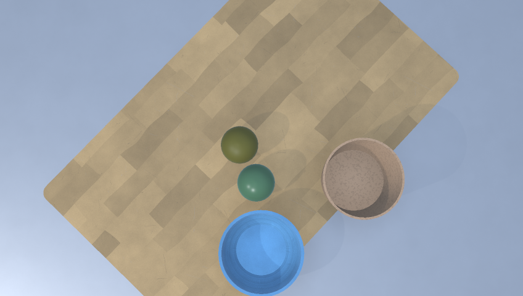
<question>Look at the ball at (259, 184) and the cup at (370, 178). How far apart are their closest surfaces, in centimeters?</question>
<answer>5.2 cm</answer>
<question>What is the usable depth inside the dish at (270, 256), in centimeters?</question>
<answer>3.7 cm</answer>
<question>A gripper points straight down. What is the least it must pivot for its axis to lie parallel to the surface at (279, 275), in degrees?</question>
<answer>33 deg</answer>
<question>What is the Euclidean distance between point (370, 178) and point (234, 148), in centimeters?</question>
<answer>16.5 cm</answer>
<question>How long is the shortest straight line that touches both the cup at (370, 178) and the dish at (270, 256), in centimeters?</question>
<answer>4.6 cm</answer>
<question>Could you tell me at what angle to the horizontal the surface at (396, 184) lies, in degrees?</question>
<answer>85 deg</answer>
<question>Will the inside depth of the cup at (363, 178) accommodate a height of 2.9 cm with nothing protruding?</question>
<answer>Yes</answer>
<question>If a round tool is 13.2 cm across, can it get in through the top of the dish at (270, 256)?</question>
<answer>No</answer>
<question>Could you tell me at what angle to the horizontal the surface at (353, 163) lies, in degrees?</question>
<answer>0 deg</answer>
